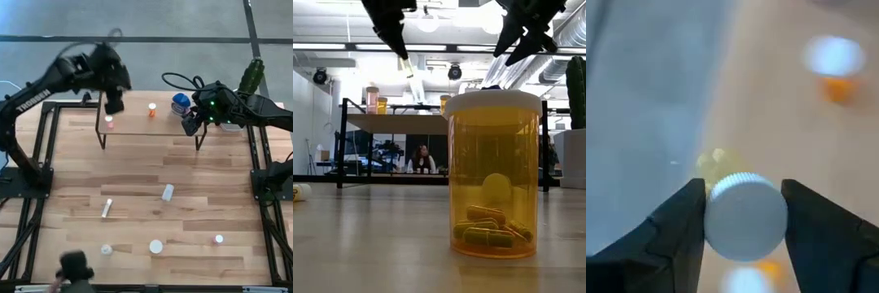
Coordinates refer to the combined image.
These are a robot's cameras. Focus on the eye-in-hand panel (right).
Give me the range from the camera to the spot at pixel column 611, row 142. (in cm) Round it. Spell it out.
One hundred fifty-six centimetres
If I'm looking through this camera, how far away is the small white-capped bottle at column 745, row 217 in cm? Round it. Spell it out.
Nine centimetres
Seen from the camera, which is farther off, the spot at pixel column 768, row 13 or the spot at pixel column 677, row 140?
The spot at pixel column 677, row 140
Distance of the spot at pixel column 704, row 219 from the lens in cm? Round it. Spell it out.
Nine centimetres
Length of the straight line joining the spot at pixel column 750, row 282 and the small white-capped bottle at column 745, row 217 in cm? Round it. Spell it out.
Twelve centimetres
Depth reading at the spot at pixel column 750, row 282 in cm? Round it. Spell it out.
Twenty centimetres
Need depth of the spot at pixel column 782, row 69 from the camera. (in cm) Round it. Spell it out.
Twenty-seven centimetres
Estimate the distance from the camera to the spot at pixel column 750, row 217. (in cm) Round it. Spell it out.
Nine centimetres
